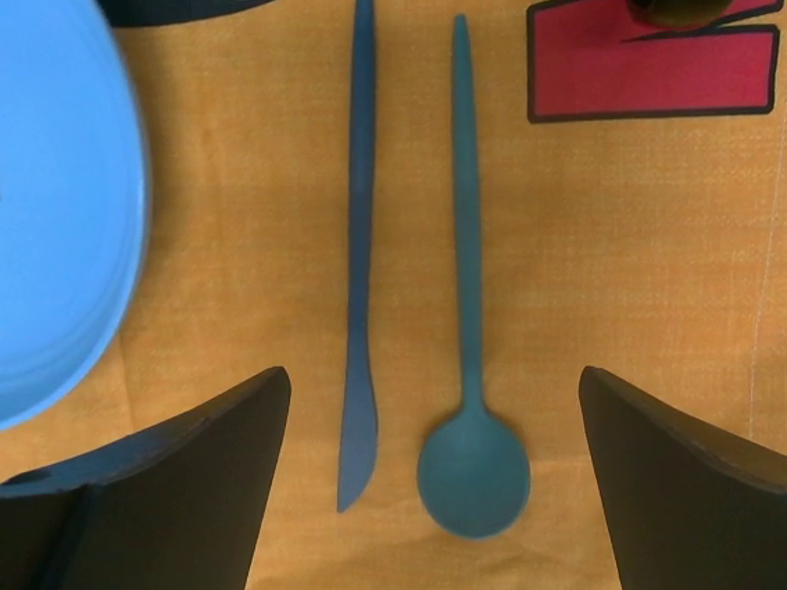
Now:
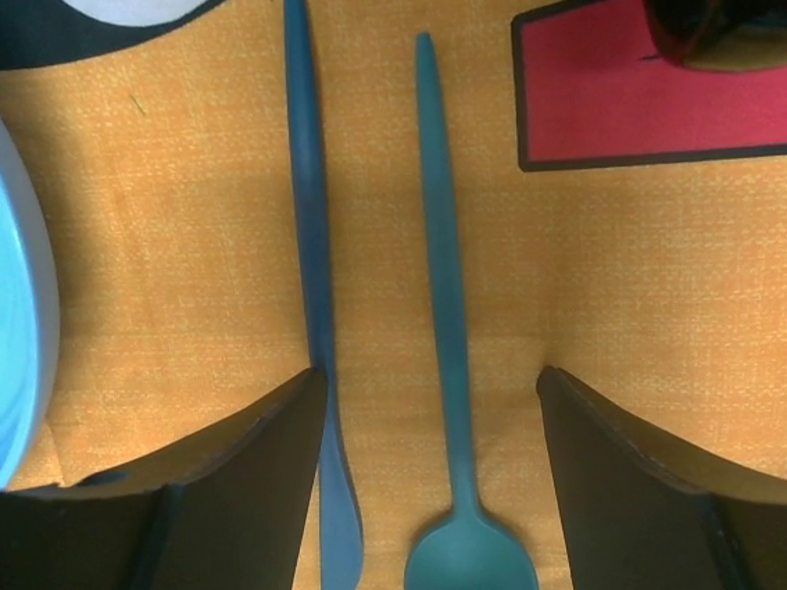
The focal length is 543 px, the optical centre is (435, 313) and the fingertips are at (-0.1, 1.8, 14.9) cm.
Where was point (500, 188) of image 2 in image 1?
[512, 135]
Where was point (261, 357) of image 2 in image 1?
[310, 271]
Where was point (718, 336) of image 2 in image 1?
[674, 256]
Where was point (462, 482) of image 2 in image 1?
[472, 386]
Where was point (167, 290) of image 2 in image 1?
[237, 212]
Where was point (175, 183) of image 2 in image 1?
[254, 124]
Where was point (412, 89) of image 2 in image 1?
[449, 57]
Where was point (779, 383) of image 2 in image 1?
[720, 296]
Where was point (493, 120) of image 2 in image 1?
[509, 83]
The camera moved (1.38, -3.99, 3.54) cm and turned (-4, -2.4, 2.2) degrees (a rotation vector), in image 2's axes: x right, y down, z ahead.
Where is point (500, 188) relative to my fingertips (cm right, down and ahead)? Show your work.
Same point in image 1: (512, 135)
Lens distortion: small
Without the rotation = (512, 135) rotated by (4, 2.4, -2.2) degrees = (530, 87)
Shift in y = 87 - 188 = -101 px
Pixels from centre = 87 - 313 = -226 px
Depth = (focal length * move down - pixels from centre * move ahead) / shift = (543 * (-3.99) - (-226) * 3.54) / (-101) = (-2166.57 - (-800.04)) / (-101) = -1366.53 / (-101) = 13.5 cm
Right of the camera = (x - centre x) * depth / focal length = (500 - 435) * 13.5 / 543 = 1.6 cm
Down from the camera = (y - centre y) * depth / focal length = (188 - 313) * 13.5 / 543 = -3.1 cm
From the fingertips = (right, down, depth) - fingertips = (1.6, -3.1, 13.5) - (-0.1, 1.8, 14.9) = (1.7, -4.9, -1.4) cm
Would closing now pinch that exact spot? no
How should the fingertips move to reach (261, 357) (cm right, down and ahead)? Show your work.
Same point in image 1: (310, 271)
Lens distortion: small
Without the rotation = (310, 271) rotated by (4, 2.4, -2.2) degrees = (331, 238)
Shift in y = 238 - 357 = -119 px
Pixels from centre = 238 - 313 = -75 px
Depth = (focal length * move down - pixels from centre * move ahead) / shift = (543 * (-3.99) - (-75) * 3.54) / (-119) = (-2166.57 - (-265.5)) / (-119) = -1901.07 / (-119) = 16.0 cm
Right of the camera = (x - centre x) * depth / focal length = (261 - 435) * 16.0 / 543 = -5.1 cm
Down from the camera = (y - centre y) * depth / focal length = (357 - 313) * 16.0 / 543 = 1.3 cm
From the fingertips = (right, down, depth) - fingertips = (-5.1, 1.3, 16.0) - (-0.1, 1.8, 14.9) = (-5.0, -0.5, 1.1) cm
Would closing now pinch that exact spot? maybe
